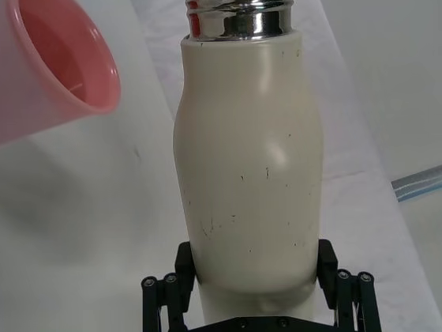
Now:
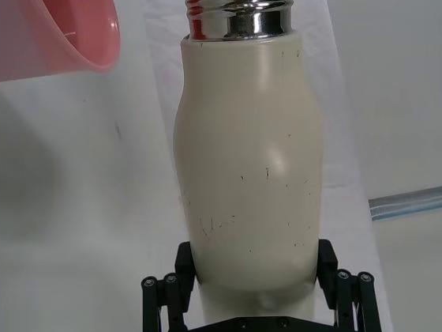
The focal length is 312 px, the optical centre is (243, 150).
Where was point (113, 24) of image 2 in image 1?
[112, 71]
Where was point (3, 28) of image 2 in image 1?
[26, 99]
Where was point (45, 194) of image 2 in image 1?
[81, 221]
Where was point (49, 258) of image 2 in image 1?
[92, 274]
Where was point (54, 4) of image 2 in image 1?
[62, 64]
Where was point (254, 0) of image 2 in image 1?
moved
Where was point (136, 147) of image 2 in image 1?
[157, 165]
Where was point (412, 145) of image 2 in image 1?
[431, 120]
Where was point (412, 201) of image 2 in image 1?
[440, 175]
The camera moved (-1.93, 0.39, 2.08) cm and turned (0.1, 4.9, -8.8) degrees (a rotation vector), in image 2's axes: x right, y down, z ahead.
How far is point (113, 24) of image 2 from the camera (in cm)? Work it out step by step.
In image 1: (112, 71)
Lens distortion: small
Without the rotation = (112, 71) rotated by (-0.1, -4.9, 8.8) degrees = (94, 47)
Parallax in y = 47 - 24 = 23 px
Pixels from centre = 47 - 150 = -103 px
Depth = (focal length · move down - pixels from centre · move ahead) / parallax = (312 · 0.39 - (-103) · 2.08) / 23 = (121.68 - (-214.24)) / 23 = 335.92 / 23 = 14.6 cm
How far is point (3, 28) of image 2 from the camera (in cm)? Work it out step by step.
In image 1: (26, 99)
Lens distortion: small
Without the rotation = (26, 99) rotated by (-0.1, -4.9, 8.8) degrees = (-5, 59)
Parallax in y = 59 - 28 = 31 px
Pixels from centre = 59 - 150 = -91 px
Depth = (focal length · move down - pixels from centre · move ahead) / parallax = (312 · 0.39 - (-91) · 2.08) / 31 = (121.68 - (-189.28)) / 31 = 310.96 / 31 = 10.0 cm
